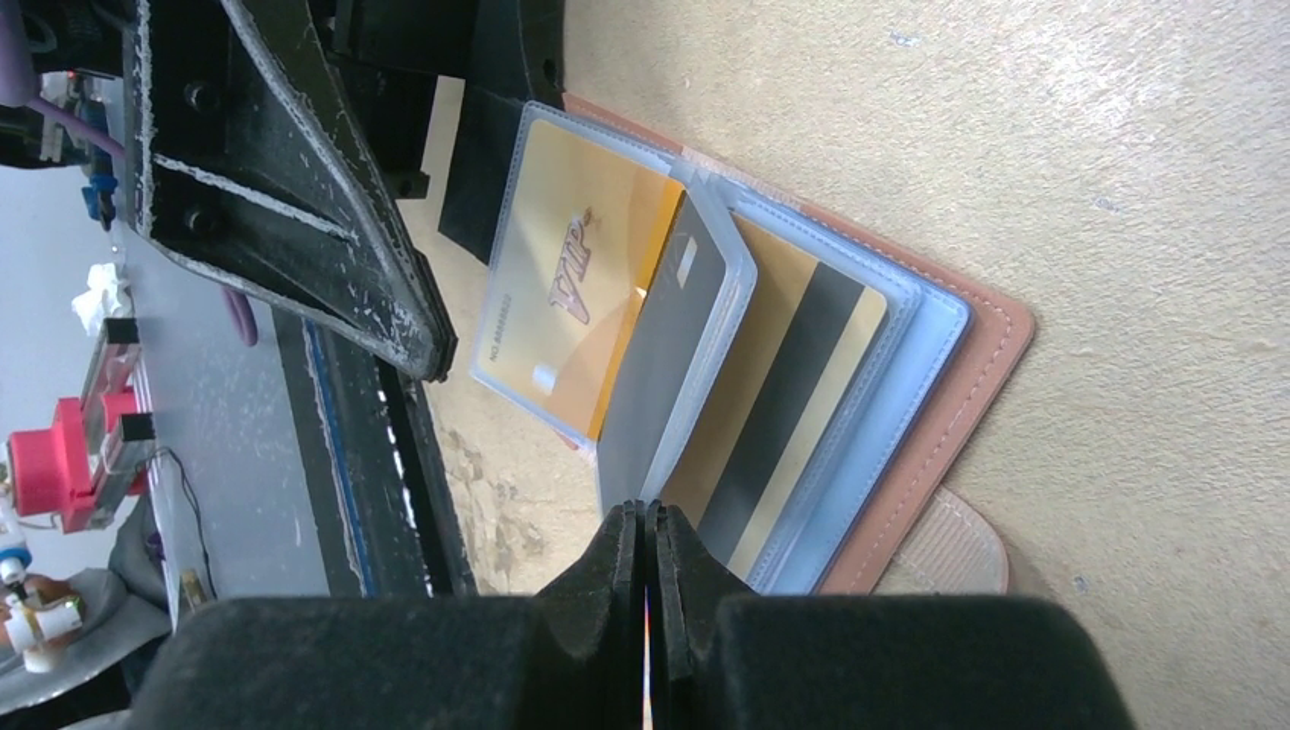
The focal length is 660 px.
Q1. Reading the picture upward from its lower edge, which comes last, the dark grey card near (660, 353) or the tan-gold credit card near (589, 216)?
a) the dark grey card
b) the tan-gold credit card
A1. b

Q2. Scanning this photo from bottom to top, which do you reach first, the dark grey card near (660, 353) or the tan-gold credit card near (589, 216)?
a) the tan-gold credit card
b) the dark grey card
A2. b

